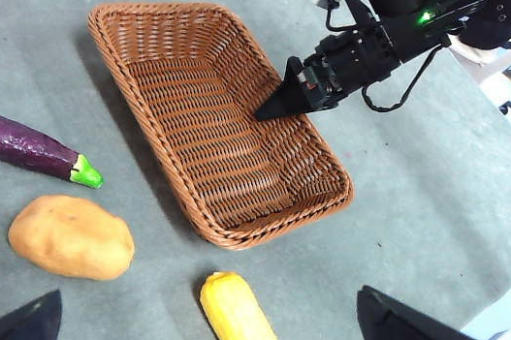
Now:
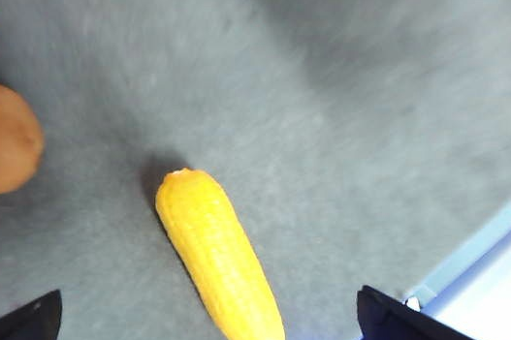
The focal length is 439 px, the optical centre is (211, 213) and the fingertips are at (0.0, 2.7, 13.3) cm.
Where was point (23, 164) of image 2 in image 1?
[124, 260]
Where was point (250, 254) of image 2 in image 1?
[269, 330]
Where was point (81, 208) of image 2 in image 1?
[150, 299]
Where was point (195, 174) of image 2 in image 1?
[228, 274]
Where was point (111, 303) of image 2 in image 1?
out of view
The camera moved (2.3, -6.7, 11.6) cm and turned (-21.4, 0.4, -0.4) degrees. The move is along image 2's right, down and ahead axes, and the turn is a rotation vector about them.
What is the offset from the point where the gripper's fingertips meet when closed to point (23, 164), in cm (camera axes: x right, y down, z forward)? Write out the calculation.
Match in image 1: (124, 260)
Lens distortion: small
With the camera's turn undone = (124, 260) rotated by (21.4, -0.4, 0.4) degrees = (118, 92)
Parallax in x = 118 - 23 = 95 px
Pixels from centre = 118 - 211 = -93 px
Depth = (focal length × move right - pixels from centre × move ahead) / parallax = (439 × 2.3 - (-93) × 11.6) / 95 = (1009.7 - (-1078.8)) / 95 = 2088.5 / 95 = 22.0 cm
Right of the camera = (x - centre x) × depth / focal length = (23 - 211) × 22.0 / 439 = -9.4 cm
Down from the camera = (y - centre y) × depth / focal length = (164 - 213) × 22.0 / 439 = -2.5 cm
From the fingertips = (right, down, depth) - fingertips = (-9.4, -2.5, 22.0) - (0.0, 2.7, 13.3) = (-9.4, -5.2, 8.7) cm
Between the fingers? no
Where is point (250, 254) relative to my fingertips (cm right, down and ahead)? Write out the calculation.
Match in image 1: (269, 330)
Lens distortion: small
With the camera's turn undone = (269, 330) rotated by (21.4, -0.4, 0.4) degrees = (264, 164)
Parallax in y = 164 - 254 = -90 px
Pixels from centre = 164 - 213 = -49 px
Depth = (focal length × move down - pixels from centre × move ahead) / parallax = (439 × (-6.7) - (-49) × 11.6) / (-90) = (-2941.3 - (-568.4)) / (-90) = -2372.9 / (-90) = 26.4 cm
Right of the camera = (x - centre x) × depth / focal length = (250 - 211) × 26.4 / 439 = 2.3 cm
Down from the camera = (y - centre y) × depth / focal length = (254 - 213) × 26.4 / 439 = 2.5 cm
From the fingertips = (right, down, depth) - fingertips = (2.3, 2.5, 26.4) - (0.0, 2.7, 13.3) = (2.3, -0.2, 13.1) cm
Between the fingers? no
